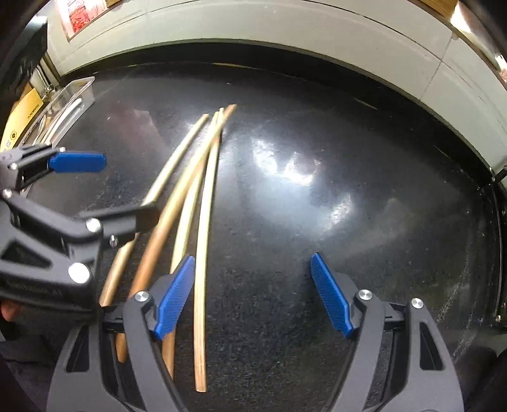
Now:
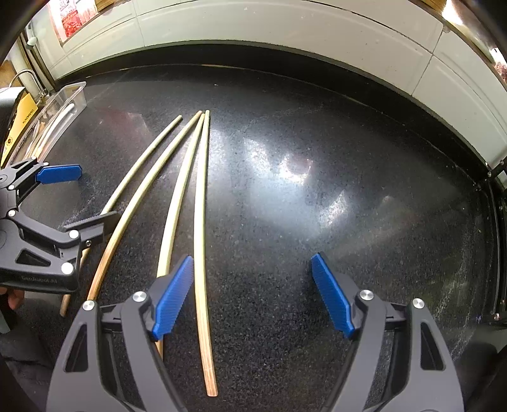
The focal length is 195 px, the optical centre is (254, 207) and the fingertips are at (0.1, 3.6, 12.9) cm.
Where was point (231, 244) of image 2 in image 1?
[234, 244]
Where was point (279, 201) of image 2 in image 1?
[284, 201]
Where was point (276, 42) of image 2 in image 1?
[288, 44]
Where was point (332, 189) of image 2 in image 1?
[338, 191]
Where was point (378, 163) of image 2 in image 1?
[385, 166]
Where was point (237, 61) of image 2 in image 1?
[249, 60]
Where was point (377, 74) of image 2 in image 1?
[387, 78]
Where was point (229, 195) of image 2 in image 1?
[235, 194]
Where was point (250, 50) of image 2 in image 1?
[262, 50]
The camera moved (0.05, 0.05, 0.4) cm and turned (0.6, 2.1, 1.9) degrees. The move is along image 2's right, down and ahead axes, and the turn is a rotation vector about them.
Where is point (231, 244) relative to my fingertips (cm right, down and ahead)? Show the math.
In image 1: (234, 244)
Lens distortion: small
Without the rotation = (234, 244) rotated by (-0.6, -2.1, -1.9) degrees = (228, 247)
Parallax in x = 228 - 231 = -3 px, too small to triangulate
Depth by eye ~ 12.7 cm
Right of the camera = (x - centre x) * depth / focal length = (231 - 254) * 12.7 / 195 = -1.5 cm
Down from the camera = (y - centre y) * depth / focal length = (244 - 207) * 12.7 / 195 = 2.4 cm
From the fingertips = (right, down, depth) - fingertips = (-1.5, 2.4, 12.7) - (0.1, 3.6, 12.9) = (-1.6, -1.2, -0.2) cm
Between the fingers? maybe
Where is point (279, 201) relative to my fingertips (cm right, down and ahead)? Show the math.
In image 1: (284, 201)
Lens distortion: small
Without the rotation = (284, 201) rotated by (-0.6, -2.1, -1.9) degrees = (277, 202)
Parallax in x = 277 - 279 = -2 px, too small to triangulate
Depth by eye ~ 14.0 cm
Right of the camera = (x - centre x) * depth / focal length = (279 - 254) * 14.0 / 195 = 1.8 cm
Down from the camera = (y - centre y) * depth / focal length = (201 - 207) * 14.0 / 195 = -0.4 cm
From the fingertips = (right, down, depth) - fingertips = (1.8, -0.4, 14.0) - (0.1, 3.6, 12.9) = (1.7, -4.0, 1.1) cm
Between the fingers? no
